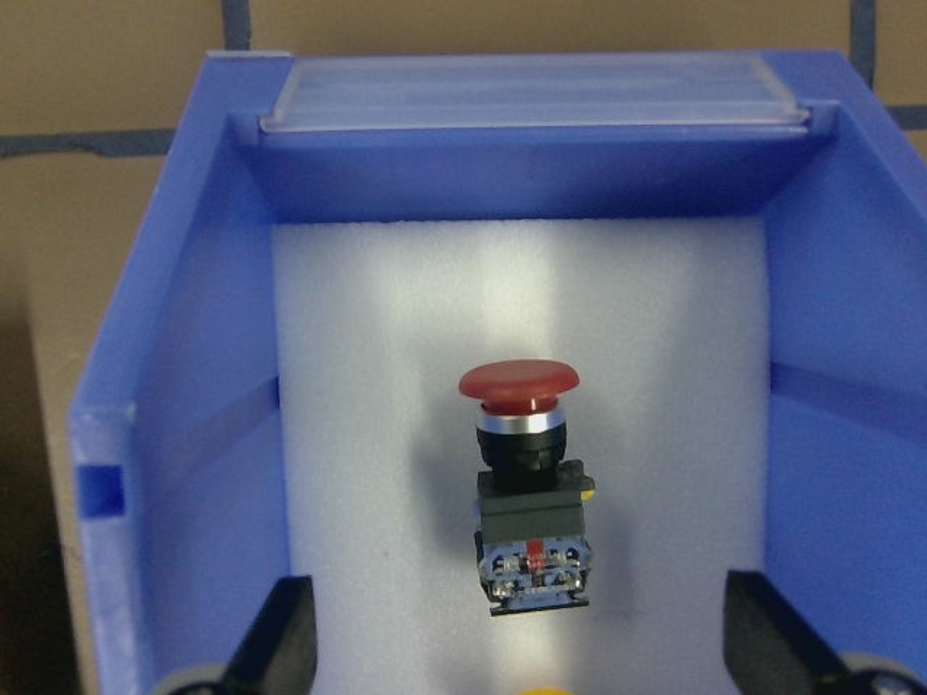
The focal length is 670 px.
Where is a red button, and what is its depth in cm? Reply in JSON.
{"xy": [513, 387], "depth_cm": 20.6}
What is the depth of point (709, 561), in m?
0.248
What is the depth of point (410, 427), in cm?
24.0
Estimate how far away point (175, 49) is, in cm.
25.0
